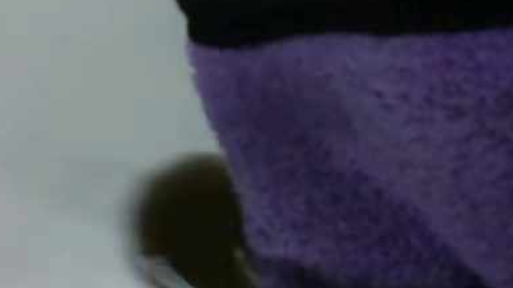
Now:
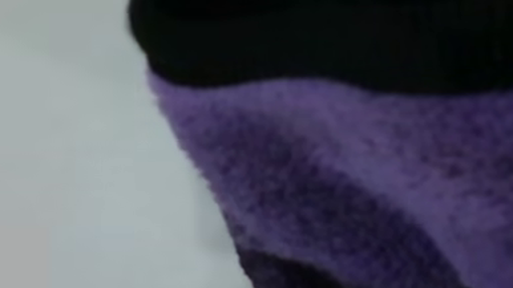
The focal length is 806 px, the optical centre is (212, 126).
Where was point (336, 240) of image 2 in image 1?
moved
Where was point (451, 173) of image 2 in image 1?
moved
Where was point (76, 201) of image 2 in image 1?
out of view
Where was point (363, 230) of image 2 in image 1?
moved
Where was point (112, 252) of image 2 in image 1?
out of view
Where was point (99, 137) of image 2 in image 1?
out of view
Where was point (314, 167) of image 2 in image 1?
moved
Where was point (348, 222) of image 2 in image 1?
moved
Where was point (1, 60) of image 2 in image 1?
out of view
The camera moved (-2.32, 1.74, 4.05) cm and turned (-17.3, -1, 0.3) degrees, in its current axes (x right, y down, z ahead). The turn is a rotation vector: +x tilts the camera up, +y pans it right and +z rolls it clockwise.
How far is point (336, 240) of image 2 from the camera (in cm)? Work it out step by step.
Same point in image 1: it moved, so can't triangulate
Depth ≈ 12.7 cm
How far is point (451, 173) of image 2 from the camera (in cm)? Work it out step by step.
Same point in image 1: it moved, so can't triangulate
Depth ≈ 10.8 cm
